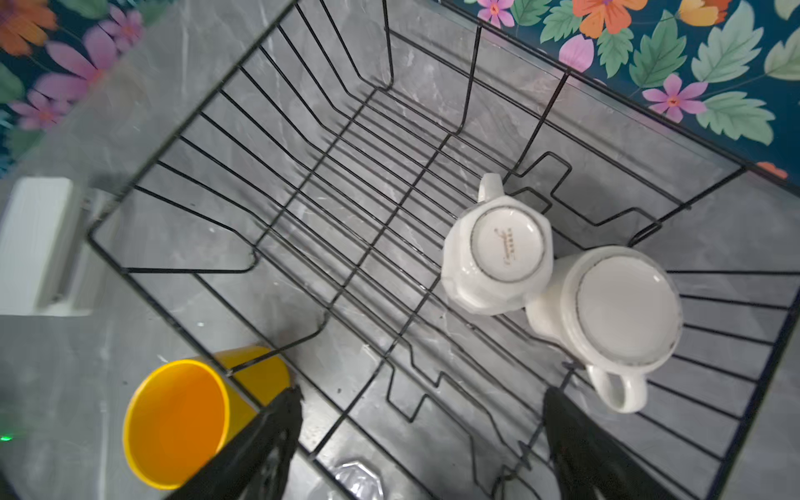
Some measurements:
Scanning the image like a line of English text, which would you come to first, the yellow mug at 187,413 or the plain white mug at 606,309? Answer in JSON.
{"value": "the yellow mug"}

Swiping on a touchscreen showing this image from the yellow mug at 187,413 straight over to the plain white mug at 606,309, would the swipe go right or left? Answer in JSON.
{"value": "right"}

